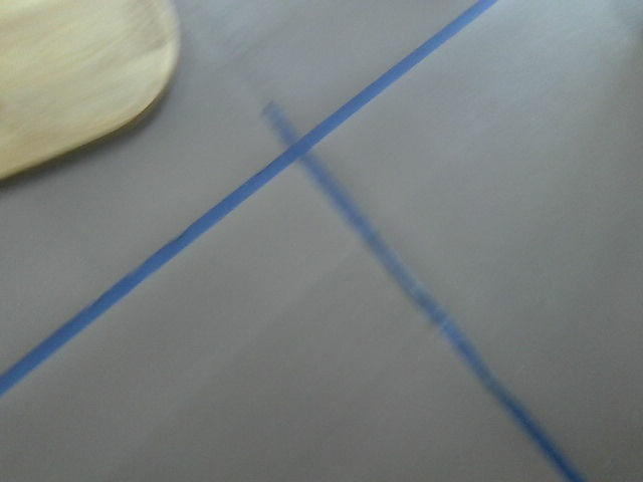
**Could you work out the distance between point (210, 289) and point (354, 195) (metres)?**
0.119 metres

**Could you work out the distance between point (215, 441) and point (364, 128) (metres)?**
0.235 metres

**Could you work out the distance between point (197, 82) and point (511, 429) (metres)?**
0.325 metres

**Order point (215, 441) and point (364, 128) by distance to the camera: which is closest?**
point (215, 441)

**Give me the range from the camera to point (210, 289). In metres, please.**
0.299 metres

